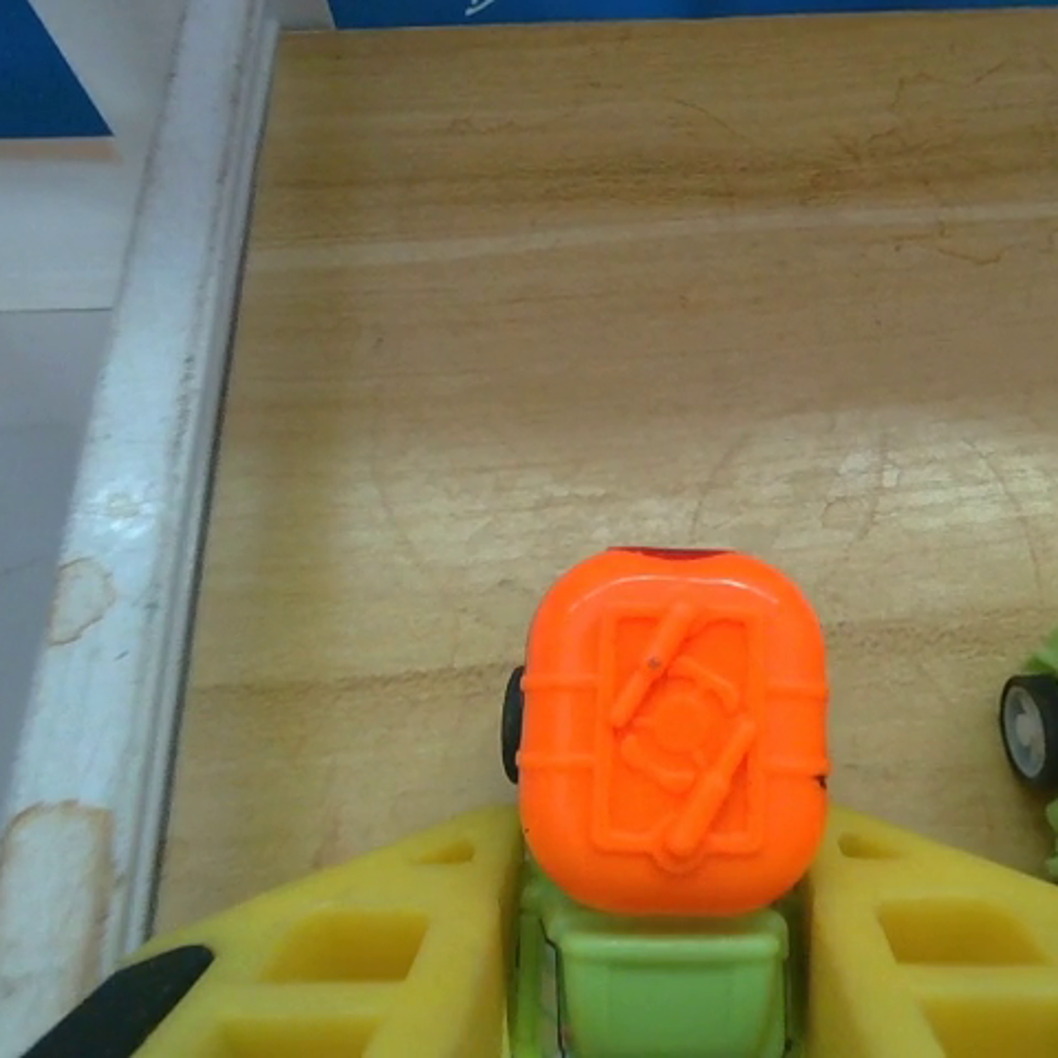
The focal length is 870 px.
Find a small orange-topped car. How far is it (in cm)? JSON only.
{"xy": [666, 704], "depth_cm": 6.8}
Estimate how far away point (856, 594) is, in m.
0.114
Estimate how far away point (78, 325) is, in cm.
53.4
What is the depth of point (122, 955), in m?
0.074
